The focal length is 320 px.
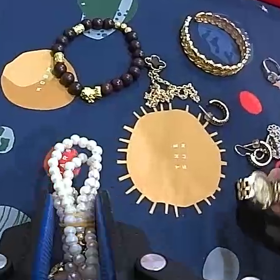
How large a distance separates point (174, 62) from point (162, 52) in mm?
11

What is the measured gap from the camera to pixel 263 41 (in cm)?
26.4

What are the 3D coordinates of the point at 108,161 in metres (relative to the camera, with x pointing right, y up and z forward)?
(-0.017, -0.011, 0.172)

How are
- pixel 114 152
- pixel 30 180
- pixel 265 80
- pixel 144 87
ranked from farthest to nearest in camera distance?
pixel 265 80
pixel 144 87
pixel 114 152
pixel 30 180

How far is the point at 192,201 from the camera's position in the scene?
6.97 inches

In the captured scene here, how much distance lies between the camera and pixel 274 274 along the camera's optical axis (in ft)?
0.565

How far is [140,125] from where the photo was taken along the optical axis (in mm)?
188

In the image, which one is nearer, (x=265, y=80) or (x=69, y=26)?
(x=69, y=26)

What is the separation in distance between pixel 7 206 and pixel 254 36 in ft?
0.772

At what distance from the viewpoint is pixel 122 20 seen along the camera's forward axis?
8.76 inches

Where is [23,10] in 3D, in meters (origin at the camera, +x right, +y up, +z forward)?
(-0.080, 0.092, 0.203)

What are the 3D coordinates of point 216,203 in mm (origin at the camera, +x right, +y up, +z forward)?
(45, -37, 181)

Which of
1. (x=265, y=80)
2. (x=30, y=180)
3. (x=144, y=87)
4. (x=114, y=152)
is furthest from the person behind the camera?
(x=265, y=80)

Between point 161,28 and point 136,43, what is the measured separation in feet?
0.108

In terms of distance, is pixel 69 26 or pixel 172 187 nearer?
pixel 172 187

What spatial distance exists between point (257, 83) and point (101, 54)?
0.398ft

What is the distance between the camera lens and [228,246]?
171 mm

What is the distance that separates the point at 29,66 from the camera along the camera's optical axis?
7.22 inches

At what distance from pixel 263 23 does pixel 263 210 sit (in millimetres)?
192

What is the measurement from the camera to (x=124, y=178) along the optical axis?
0.560ft

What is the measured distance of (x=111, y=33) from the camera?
0.704ft

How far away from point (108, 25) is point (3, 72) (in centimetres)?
8.1
